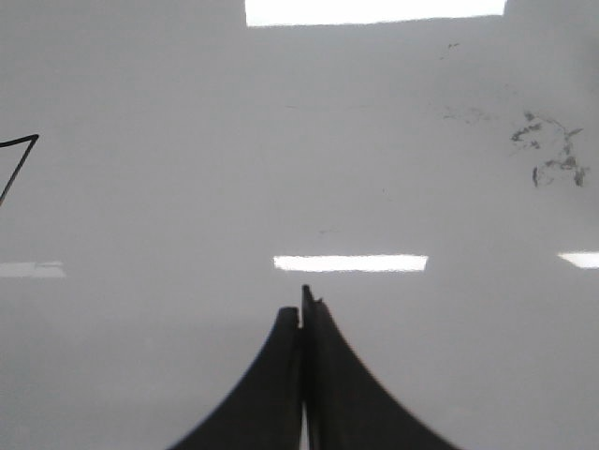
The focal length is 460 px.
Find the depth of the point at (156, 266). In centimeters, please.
About 34.1 centimeters.
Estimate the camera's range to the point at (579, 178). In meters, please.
About 0.333 meters.
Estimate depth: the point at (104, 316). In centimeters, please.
About 33.8 centimeters.
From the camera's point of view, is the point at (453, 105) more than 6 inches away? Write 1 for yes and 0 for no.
1
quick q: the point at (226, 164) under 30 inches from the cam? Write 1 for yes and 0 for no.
1
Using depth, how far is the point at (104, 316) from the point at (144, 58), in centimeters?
About 20.2 centimeters.
